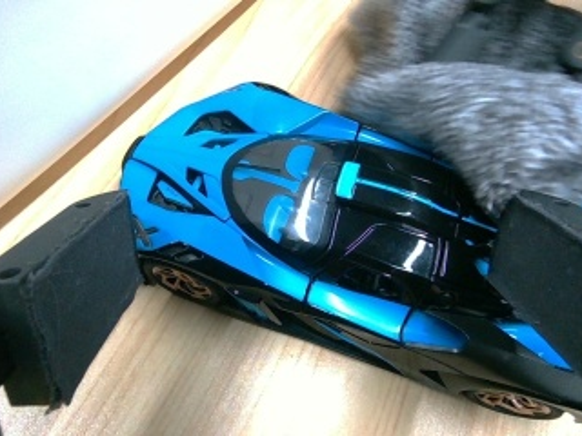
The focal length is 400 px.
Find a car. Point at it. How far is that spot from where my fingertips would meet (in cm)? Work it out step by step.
Where the fingertips would meet: pixel (323, 240), depth ≈ 11.2 cm
Car: pixel (311, 227), depth ≈ 9.6 cm
Ahead = object depth − fingertip depth = 9.6 − 11.2 = -1.6 cm
Right of the fingertips ≈ -0.4 cm
Down from the fingertips ≈ -0.4 cm
Straight-line distance = √(ahead² + right² + down²) = √((-1.6)² + (-0.4)² + (-0.4)²) = 1.7 cm
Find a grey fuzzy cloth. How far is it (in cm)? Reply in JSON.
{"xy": [551, 131], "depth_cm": 9.2}
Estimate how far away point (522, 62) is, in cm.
12.5
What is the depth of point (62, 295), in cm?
6.0
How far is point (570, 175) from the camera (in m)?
0.092
